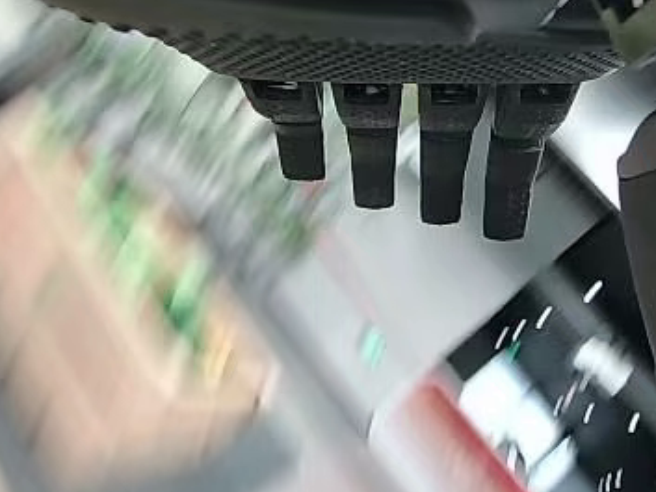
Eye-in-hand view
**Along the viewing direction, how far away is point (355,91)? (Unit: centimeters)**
10.8 centimeters

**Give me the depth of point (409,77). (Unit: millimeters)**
89 millimeters

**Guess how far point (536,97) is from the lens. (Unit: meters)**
0.102 meters

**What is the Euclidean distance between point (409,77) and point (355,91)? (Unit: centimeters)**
2.1 centimeters

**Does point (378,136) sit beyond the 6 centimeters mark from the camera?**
yes

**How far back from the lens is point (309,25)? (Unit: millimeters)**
63 millimeters

